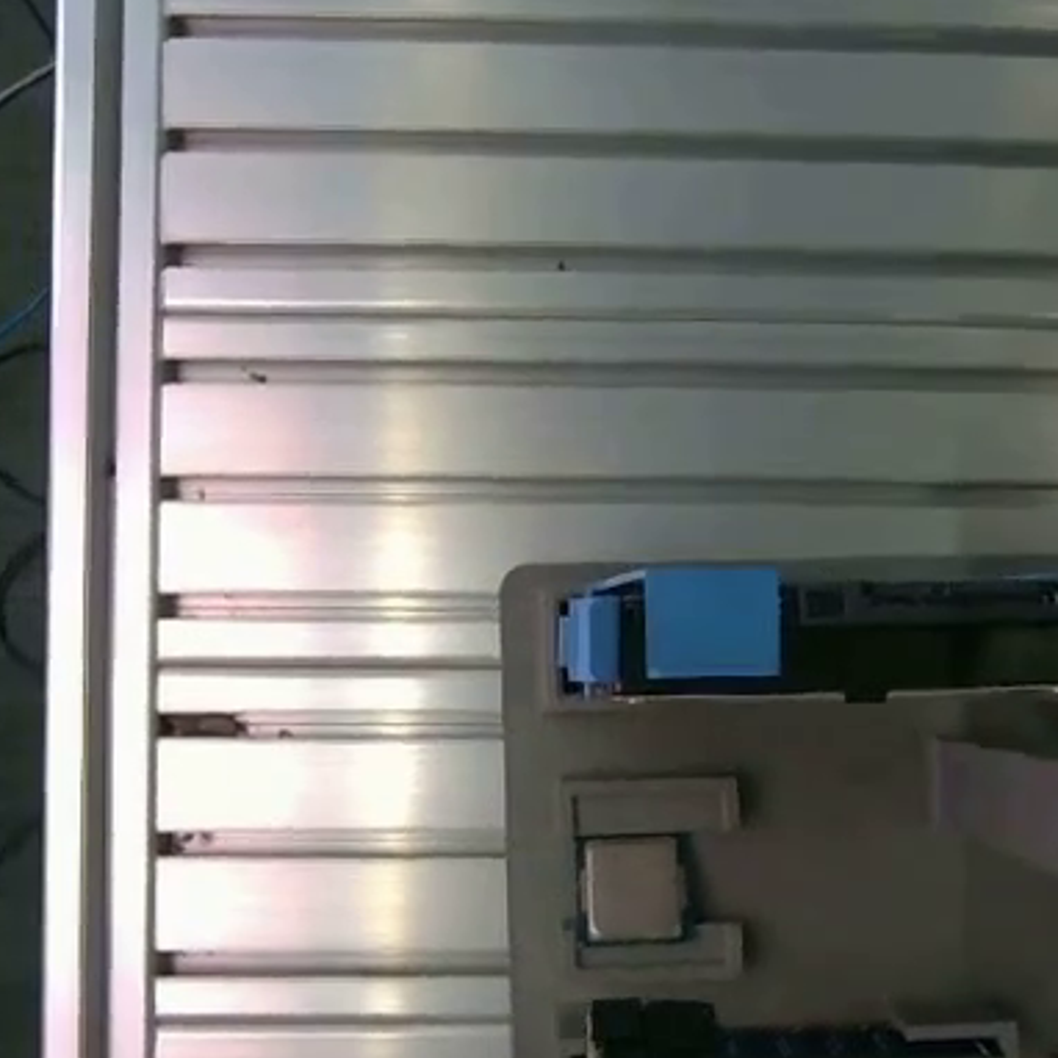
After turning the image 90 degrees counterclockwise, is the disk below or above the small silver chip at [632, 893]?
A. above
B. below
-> A. above
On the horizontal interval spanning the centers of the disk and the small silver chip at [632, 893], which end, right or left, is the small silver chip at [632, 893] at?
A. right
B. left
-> B. left
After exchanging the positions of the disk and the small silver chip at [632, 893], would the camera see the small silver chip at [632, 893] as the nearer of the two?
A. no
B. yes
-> B. yes
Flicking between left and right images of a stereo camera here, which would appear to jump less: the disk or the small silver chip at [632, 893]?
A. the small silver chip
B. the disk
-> A. the small silver chip
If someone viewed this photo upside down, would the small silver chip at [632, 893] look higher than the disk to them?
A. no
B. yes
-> B. yes
